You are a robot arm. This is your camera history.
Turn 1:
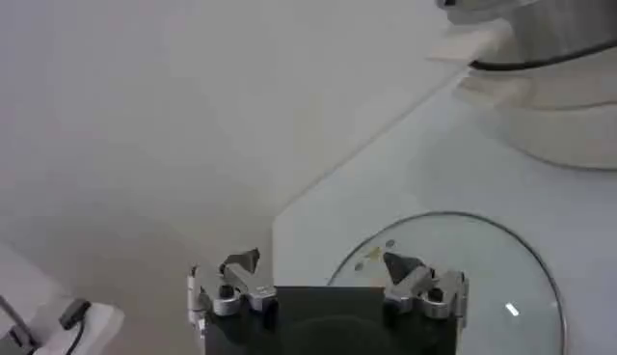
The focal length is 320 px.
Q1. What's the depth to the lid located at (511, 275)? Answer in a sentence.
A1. It's about 31 centimeters away.

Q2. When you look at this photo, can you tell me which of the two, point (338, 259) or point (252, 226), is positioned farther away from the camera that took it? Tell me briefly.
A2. Point (252, 226), I'd say.

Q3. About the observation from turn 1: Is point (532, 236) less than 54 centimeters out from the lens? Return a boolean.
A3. true

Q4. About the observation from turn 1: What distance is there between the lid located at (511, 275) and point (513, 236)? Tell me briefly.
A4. Just about 5 centimeters.

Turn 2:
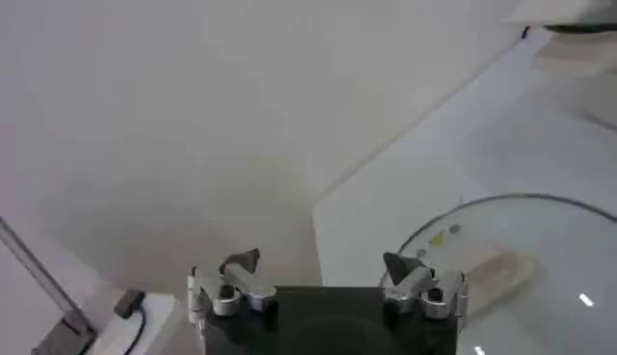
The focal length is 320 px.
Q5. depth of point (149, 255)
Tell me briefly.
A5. About 81 centimeters.

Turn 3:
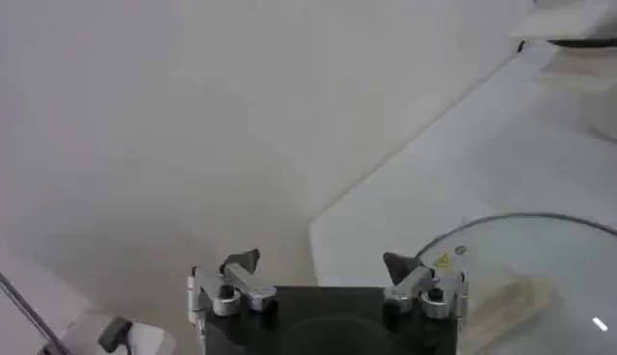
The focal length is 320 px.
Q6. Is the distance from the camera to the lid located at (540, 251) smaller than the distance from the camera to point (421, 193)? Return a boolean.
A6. true

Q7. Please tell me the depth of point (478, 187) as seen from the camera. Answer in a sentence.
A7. The depth is 46 centimeters.

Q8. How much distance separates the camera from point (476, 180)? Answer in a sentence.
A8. It's roughly 47 centimeters from the lens.

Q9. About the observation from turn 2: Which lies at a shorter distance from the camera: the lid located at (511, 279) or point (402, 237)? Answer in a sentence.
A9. Pretty sure it's the lid located at (511, 279).

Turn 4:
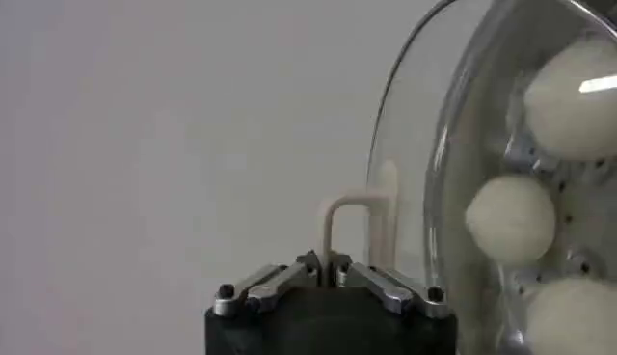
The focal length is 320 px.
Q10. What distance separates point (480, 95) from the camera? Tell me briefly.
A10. Depth: 29 centimeters.

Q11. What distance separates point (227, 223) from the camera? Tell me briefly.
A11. 51 centimeters from the camera.

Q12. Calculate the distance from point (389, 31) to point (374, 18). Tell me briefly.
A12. Estimated: 3 centimeters.

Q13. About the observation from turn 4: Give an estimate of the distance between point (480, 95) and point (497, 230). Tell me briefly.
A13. Roughly 12 centimeters in a straight line.

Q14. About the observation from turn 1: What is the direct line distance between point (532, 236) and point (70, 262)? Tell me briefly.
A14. Straight line: 96 centimeters.

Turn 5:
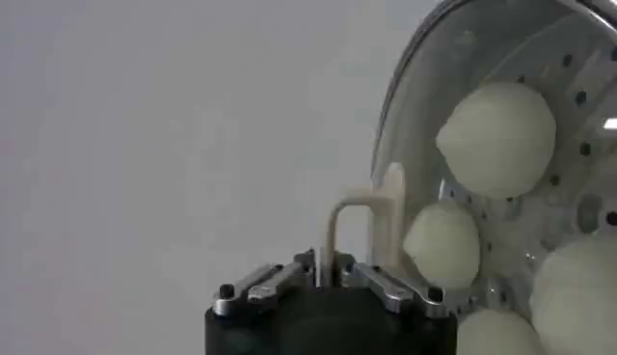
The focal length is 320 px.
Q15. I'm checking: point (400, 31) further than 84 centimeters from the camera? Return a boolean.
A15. false

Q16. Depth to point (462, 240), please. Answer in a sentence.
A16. I'd estimate 25 centimeters.

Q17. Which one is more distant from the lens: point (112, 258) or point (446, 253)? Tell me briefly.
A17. Point (112, 258), I'd say.

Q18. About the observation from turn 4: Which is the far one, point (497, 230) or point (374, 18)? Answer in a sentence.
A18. I'd go with point (374, 18).

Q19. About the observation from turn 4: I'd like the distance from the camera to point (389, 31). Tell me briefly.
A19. 48 centimeters from the camera.

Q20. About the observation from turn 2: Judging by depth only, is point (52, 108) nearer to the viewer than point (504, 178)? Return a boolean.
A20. false

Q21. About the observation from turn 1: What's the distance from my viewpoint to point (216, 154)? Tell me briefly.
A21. Close to 70 centimeters.

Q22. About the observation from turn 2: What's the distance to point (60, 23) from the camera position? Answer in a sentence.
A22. It's roughly 56 centimeters from the lens.

